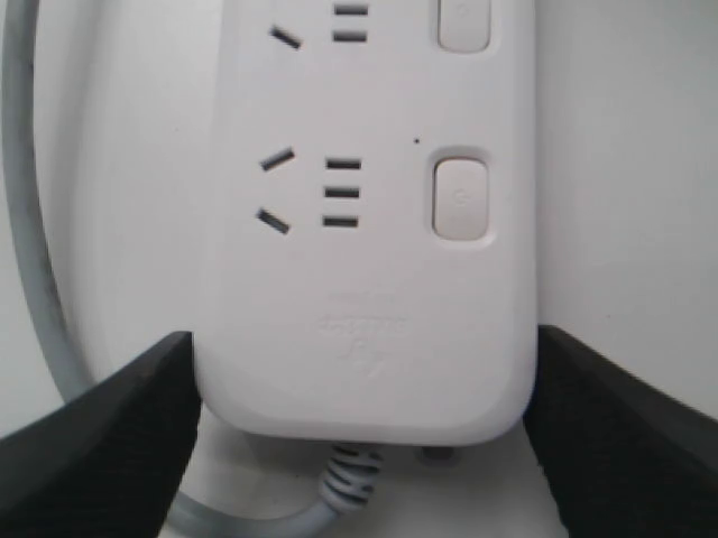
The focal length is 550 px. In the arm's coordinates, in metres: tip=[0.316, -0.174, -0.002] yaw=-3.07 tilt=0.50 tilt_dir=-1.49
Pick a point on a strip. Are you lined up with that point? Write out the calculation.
Strip: pixel (371, 280)
Spot straight below the gripper: (364, 391)
Offset right in the picture ≈ 0.002 m
Offset up in the picture ≈ 0.023 m
Picture right, in the arm's axes = (cos(yaw), sin(yaw)) = (cos(-3.07), sin(-3.07)) = (-0.997, -0.072)
Picture up, in the arm's axes = (-sin(yaw), cos(yaw)) = (0.072, -0.997)
Move = offset right · picture right + offset up · picture up = 0.002 · (-0.997, -0.072) + 0.023 · (0.072, -0.997) = (0.000, -0.023) m
Goal = tip + move = (0.316, -0.174) + (0.000, -0.023) = (0.316, -0.197) m
Distance to move = √(0.000² + (-0.023)²) = 0.023 m
Lined up (within 0.02 m)? 0.023 ≥ 0.02, so no
